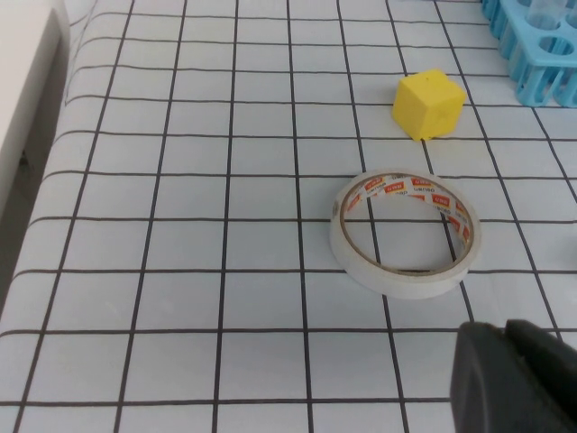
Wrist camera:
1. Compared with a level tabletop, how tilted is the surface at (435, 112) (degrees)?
89°
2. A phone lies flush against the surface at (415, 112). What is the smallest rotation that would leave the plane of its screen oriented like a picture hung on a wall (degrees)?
2°
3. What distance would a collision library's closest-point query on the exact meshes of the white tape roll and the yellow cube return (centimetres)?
5.5 cm
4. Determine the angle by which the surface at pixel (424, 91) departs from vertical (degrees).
88°
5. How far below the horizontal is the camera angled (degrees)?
49°
